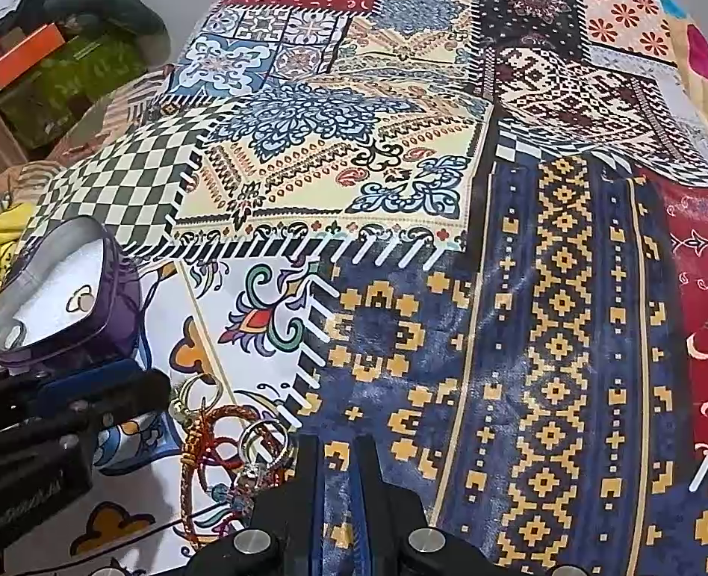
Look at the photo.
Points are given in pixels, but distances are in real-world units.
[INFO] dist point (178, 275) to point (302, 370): 9.8 cm
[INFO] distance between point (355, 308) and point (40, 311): 17.7 cm
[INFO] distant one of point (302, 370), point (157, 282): point (157, 282)
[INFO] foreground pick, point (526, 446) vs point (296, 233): point (526, 446)
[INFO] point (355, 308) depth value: 19.6 cm
